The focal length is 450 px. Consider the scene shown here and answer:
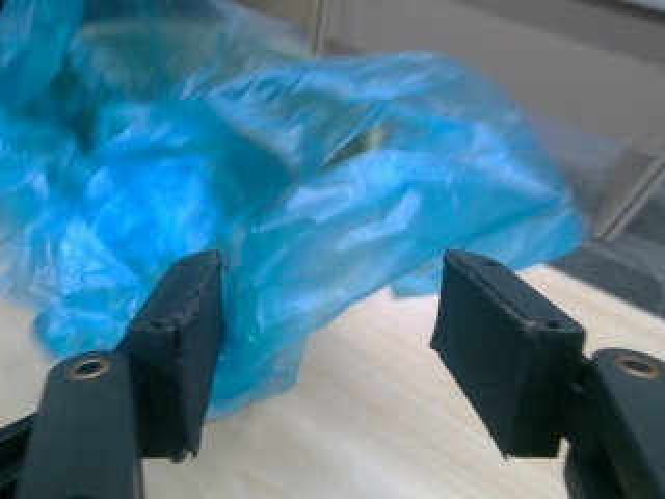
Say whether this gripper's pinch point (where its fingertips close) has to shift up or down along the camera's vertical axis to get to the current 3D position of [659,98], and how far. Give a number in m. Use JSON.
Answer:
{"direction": "up", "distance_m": 0.420}

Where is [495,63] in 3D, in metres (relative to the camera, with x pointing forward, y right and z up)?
(1.460, 0.506, 0.582)

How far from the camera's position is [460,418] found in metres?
0.35

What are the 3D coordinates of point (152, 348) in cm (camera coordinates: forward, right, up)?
(6.7, -2.8, -1.5)

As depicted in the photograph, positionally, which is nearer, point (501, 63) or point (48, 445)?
point (48, 445)

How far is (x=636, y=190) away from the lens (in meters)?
1.47

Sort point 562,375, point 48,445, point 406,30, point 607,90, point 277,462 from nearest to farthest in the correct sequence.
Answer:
point 48,445 → point 562,375 → point 277,462 → point 607,90 → point 406,30

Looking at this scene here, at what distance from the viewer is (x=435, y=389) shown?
14.40 inches

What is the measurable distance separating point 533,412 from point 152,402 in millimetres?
61

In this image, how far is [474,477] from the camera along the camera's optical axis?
1.062ft

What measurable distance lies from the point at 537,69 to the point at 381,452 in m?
1.41

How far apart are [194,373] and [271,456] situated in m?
0.26

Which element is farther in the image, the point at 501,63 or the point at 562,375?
the point at 501,63

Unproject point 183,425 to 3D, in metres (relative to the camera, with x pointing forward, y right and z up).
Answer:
(0.071, -0.024, -0.028)

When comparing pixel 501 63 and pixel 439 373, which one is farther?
pixel 501 63

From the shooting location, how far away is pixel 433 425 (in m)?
0.34

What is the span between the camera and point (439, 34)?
1.49m

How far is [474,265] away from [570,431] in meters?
0.03

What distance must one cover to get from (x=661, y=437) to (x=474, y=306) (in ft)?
0.12

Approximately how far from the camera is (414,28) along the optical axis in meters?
1.51

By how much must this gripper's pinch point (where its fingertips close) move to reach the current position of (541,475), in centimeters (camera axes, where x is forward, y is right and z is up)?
(22.1, 14.9, -15.4)

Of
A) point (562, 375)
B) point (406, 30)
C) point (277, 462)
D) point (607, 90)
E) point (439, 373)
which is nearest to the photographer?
point (562, 375)

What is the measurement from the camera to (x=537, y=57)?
139.6 cm

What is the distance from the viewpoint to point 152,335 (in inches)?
2.62

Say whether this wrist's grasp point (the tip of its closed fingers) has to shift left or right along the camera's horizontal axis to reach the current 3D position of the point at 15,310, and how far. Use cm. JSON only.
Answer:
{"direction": "left", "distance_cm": 25.5}

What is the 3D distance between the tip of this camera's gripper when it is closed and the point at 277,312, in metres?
0.02

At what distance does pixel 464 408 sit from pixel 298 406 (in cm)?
13.0
